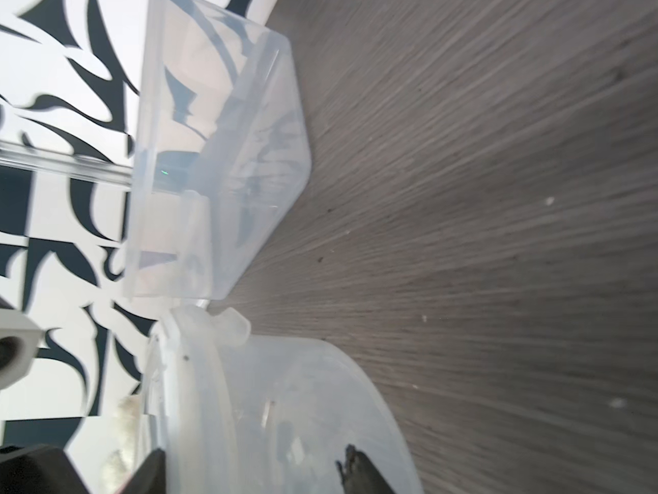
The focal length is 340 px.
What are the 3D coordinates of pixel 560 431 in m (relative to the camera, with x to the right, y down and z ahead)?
(0.055, 0.042, 0.092)

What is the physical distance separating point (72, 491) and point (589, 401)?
0.698ft

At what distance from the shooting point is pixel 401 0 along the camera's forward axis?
166 mm

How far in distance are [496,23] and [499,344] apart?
0.09 meters

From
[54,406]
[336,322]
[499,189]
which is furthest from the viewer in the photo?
[54,406]

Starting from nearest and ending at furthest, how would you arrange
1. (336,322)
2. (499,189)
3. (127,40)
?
(499,189) < (336,322) < (127,40)

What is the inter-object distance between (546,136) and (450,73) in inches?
1.80

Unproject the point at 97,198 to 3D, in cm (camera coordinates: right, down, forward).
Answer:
(-49.9, -9.8, 66.9)

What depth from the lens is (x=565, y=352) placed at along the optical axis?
0.09 metres

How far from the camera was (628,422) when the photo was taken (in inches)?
3.26

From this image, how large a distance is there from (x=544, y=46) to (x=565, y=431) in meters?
0.10

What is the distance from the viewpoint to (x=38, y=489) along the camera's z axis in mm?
143

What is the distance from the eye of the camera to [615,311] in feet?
0.29

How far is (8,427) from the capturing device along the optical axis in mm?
513

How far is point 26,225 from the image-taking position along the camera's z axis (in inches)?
23.13

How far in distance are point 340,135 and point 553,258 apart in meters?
0.12

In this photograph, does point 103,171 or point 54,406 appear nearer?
point 54,406

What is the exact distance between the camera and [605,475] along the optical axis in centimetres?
8.4

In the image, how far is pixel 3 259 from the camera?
1.824 feet

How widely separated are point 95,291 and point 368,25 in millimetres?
701

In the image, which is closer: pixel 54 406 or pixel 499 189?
pixel 499 189

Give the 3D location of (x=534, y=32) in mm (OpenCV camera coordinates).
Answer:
(56, -56, 113)
